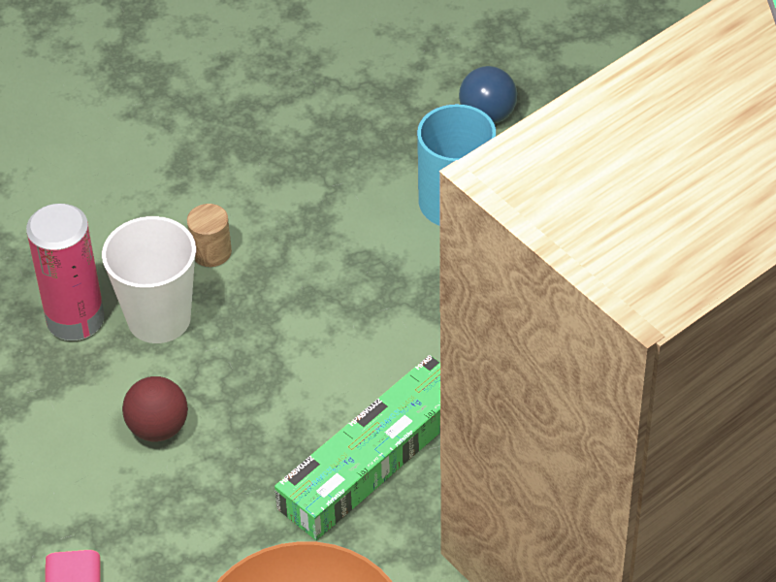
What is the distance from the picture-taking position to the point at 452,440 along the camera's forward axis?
175.1 centimetres

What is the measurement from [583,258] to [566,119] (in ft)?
0.41

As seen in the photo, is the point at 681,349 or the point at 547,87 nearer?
the point at 681,349

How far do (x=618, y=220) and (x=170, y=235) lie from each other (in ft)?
2.06

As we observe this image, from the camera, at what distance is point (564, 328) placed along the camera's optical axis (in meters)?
1.51

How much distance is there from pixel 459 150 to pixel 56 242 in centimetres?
41.4

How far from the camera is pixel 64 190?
216.6 centimetres

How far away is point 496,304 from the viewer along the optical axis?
156.8cm

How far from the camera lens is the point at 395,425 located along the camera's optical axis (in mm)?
1934

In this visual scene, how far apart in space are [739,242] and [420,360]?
58.2 centimetres

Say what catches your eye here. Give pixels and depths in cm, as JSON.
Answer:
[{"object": "box", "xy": [364, 452], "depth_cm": 191.7}, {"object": "can", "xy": [66, 271], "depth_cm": 196.9}]

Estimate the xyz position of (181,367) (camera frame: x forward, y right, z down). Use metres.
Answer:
(2.025, -0.185, 0.068)

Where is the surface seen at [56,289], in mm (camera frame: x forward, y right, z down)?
(1987, -291, -1)

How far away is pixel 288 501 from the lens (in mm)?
1896

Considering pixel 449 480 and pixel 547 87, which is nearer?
pixel 449 480

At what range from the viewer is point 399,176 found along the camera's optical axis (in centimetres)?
216.9

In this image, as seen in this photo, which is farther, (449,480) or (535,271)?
(449,480)

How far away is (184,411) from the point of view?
6.400 ft
